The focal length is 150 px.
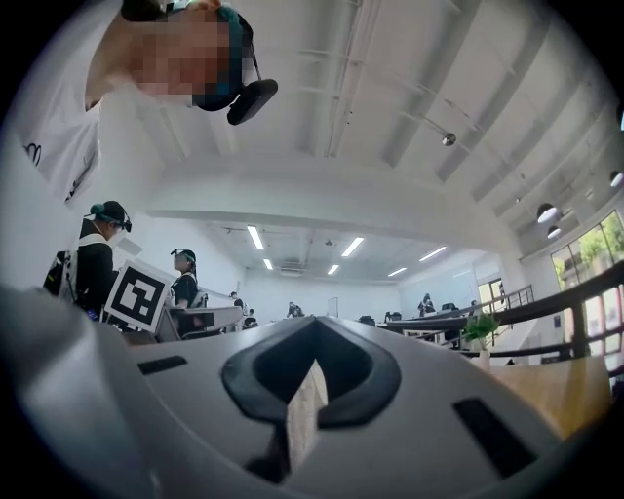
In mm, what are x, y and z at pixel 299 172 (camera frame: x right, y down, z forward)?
(-219, -1073, 1970)

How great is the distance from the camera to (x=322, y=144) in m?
1.953

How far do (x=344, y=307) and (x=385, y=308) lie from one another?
1871 millimetres

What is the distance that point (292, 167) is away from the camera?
1991 mm

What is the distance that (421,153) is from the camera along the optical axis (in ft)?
6.990

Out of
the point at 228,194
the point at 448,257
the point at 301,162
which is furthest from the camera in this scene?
the point at 448,257

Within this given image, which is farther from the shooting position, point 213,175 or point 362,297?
point 362,297

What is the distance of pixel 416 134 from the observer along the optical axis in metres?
1.676

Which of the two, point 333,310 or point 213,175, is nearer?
point 213,175

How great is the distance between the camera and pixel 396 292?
5.958 metres

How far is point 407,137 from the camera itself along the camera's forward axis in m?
1.824

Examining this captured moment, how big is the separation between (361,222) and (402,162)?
182.1 centimetres

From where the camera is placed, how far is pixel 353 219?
5.855ft

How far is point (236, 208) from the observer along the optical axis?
1.628 metres

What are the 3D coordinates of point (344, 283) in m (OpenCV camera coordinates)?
(1.247, 1.536, 6.052)

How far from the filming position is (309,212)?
1.728 metres

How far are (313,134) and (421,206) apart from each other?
6.889 ft

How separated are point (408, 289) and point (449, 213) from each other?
428.8cm

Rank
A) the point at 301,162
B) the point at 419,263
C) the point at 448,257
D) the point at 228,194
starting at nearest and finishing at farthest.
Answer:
1. the point at 228,194
2. the point at 301,162
3. the point at 448,257
4. the point at 419,263

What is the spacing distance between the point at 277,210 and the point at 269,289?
15.710ft

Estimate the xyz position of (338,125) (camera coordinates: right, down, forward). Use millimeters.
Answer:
(327, -1685, 1685)

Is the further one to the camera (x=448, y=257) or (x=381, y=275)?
(x=381, y=275)

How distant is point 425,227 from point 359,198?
116.2 centimetres
